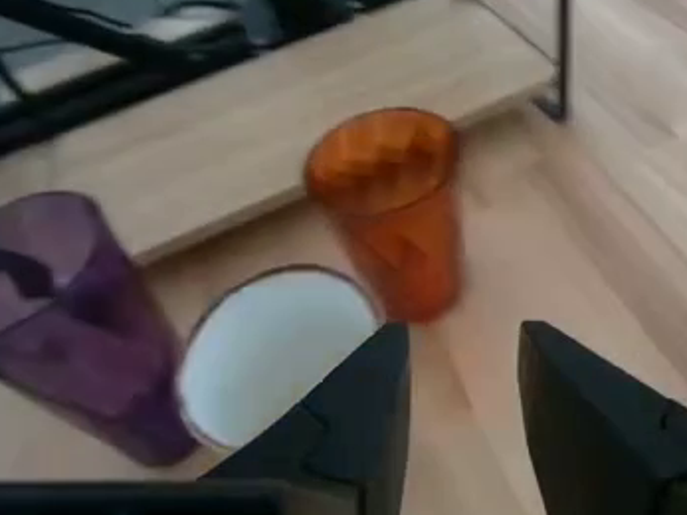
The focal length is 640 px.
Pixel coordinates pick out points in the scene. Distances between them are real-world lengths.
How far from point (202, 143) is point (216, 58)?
7.59 inches

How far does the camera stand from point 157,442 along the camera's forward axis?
0.37m

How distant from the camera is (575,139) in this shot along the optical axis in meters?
0.47

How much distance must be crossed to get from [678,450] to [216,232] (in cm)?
43.0

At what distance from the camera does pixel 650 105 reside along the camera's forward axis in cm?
47.4

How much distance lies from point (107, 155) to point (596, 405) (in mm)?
550

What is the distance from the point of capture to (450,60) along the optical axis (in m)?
0.52

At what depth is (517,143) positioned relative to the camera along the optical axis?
48.6cm

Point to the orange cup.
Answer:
[389,203]

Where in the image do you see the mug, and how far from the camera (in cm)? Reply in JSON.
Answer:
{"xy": [270, 361], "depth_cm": 27.7}

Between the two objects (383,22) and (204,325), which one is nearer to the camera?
(204,325)

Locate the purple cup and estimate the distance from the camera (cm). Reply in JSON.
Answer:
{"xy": [52, 321], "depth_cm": 28.3}

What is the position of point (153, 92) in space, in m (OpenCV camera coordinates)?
(-0.198, -0.175, 0.694)

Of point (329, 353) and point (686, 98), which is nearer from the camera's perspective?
point (329, 353)

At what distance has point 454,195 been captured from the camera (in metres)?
0.34

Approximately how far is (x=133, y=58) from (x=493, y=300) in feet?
1.60

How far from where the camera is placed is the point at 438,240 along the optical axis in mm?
351

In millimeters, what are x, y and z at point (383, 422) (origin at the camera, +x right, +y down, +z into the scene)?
(4, 18, 70)

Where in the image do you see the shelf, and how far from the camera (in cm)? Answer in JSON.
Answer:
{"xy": [301, 113], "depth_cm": 52.8}

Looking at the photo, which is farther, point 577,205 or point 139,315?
point 577,205

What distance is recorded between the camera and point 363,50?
568 millimetres
